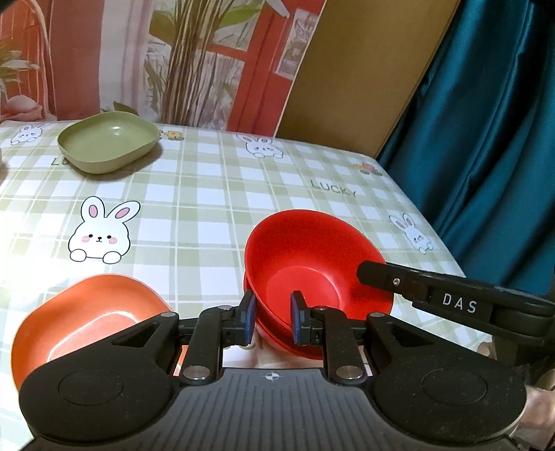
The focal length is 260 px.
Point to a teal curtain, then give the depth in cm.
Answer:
(485,155), 41.5 cm

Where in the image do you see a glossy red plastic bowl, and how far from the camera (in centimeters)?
(305,264), 22.5 centimeters

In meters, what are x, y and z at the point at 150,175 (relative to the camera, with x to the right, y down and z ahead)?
(-0.166, -0.079, 0.319)

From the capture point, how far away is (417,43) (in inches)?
16.45

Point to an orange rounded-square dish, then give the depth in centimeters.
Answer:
(87,319), 16.4 centimeters

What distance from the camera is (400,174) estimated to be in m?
0.622

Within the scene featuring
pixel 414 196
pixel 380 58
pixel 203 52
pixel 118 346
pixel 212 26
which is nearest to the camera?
pixel 118 346

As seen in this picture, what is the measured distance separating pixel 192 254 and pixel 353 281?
16.0 cm

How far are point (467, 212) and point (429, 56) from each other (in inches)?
15.47

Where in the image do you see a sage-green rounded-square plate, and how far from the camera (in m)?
(107, 146), 0.324 m

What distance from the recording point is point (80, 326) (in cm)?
15.8

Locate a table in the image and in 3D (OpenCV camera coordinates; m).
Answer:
(208, 194), at (-0.084, -0.051, 0.329)

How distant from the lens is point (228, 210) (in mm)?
320

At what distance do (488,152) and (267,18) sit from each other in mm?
538

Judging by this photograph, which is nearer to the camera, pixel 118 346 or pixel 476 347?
pixel 118 346

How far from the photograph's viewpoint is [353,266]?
0.213m

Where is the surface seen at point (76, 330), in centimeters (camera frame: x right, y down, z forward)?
(-16.0, 7.9, 15.5)

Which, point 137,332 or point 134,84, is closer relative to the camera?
point 137,332

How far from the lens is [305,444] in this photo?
0.037 metres

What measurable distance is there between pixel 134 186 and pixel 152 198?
3.5cm

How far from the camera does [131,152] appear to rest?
0.953ft

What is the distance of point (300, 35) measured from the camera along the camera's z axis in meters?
0.389
